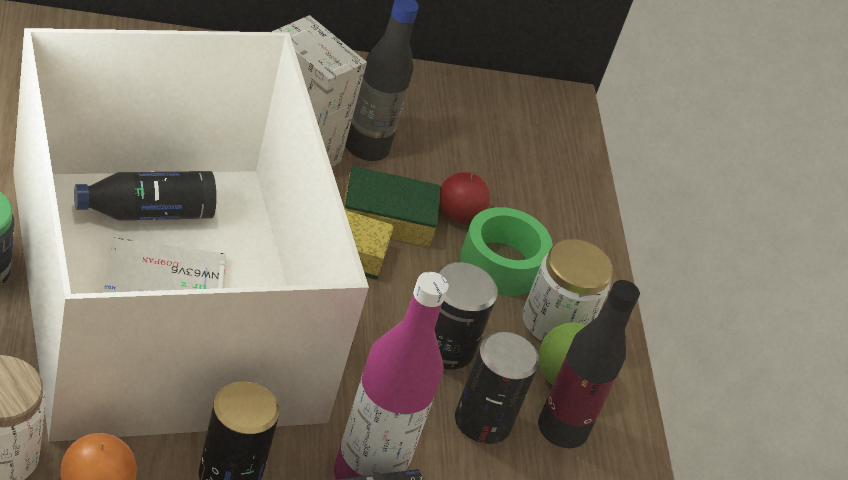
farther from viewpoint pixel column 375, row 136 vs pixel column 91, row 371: pixel column 375, row 136
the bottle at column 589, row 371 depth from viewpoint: 1.77 m
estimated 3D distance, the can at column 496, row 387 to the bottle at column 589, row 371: 0.10 m
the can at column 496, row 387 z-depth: 1.77 m
